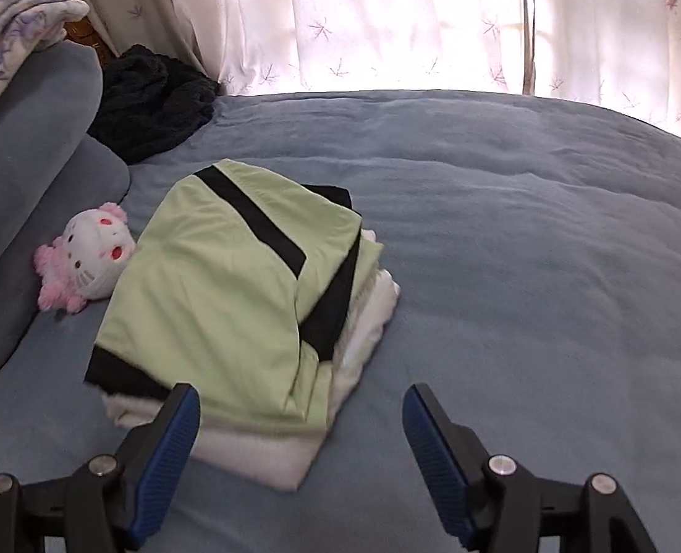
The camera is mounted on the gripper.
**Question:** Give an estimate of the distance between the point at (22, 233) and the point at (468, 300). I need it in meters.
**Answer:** 0.738 meters

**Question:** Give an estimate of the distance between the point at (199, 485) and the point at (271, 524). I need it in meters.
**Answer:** 0.092 meters

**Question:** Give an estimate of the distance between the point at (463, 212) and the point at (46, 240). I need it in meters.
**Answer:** 0.737 meters

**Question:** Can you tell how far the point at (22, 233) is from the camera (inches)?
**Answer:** 19.8 inches

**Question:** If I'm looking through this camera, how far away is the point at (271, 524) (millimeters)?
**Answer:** 307 millimeters

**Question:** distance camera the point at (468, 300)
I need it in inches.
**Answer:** 17.7 inches

